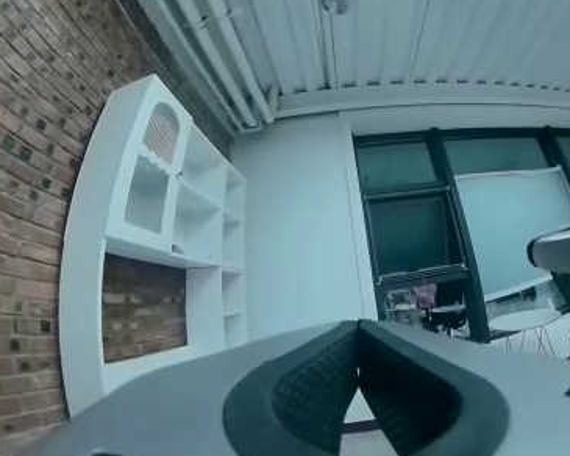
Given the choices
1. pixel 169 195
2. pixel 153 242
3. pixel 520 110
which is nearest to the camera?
pixel 153 242

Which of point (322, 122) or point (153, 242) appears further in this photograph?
point (322, 122)

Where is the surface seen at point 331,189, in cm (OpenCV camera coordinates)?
(36.9, -31.0, 185.8)

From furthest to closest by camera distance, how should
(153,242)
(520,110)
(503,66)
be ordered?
(520,110) > (503,66) > (153,242)

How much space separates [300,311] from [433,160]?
1.976 metres

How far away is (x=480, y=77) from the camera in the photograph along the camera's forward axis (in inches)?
60.61

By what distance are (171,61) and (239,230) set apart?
1.181 meters

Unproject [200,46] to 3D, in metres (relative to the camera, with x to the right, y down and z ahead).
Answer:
(-0.584, -1.081, 1.242)

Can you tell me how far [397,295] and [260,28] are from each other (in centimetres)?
240.7

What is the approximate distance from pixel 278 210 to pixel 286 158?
48.0cm

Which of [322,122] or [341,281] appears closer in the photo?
[341,281]

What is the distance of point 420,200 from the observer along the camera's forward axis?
1.976 metres

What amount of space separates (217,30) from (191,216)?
3.731 ft

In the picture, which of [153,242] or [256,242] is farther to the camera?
[256,242]

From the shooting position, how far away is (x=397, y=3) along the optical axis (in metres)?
1.106

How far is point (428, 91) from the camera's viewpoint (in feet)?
5.735

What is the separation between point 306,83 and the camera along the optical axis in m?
1.983

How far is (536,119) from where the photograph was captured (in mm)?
1593

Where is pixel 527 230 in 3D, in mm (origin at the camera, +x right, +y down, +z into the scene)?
(2387, 74, 1559)

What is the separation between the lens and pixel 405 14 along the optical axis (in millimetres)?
1173

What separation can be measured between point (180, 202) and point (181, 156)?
292 mm

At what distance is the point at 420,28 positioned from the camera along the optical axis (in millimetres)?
1252

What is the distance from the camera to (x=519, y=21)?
84.7 centimetres
